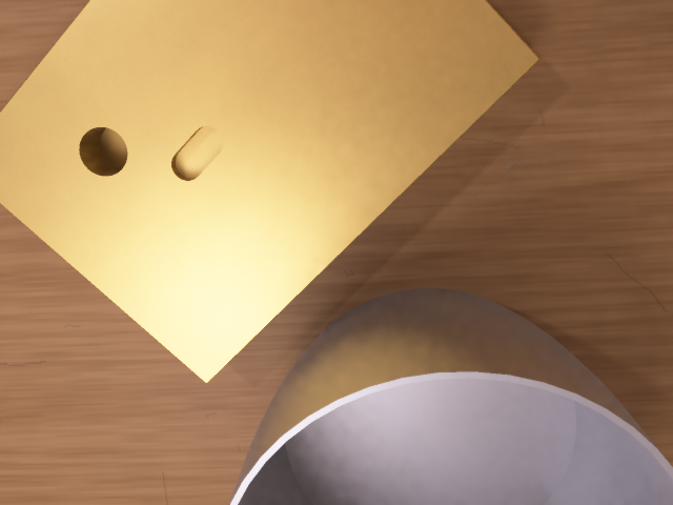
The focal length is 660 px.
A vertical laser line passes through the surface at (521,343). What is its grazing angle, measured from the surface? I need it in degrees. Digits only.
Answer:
2
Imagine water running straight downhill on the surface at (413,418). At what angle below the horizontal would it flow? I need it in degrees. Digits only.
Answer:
0
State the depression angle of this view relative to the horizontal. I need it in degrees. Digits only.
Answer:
74
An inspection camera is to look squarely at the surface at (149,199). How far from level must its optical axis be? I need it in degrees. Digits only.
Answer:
90
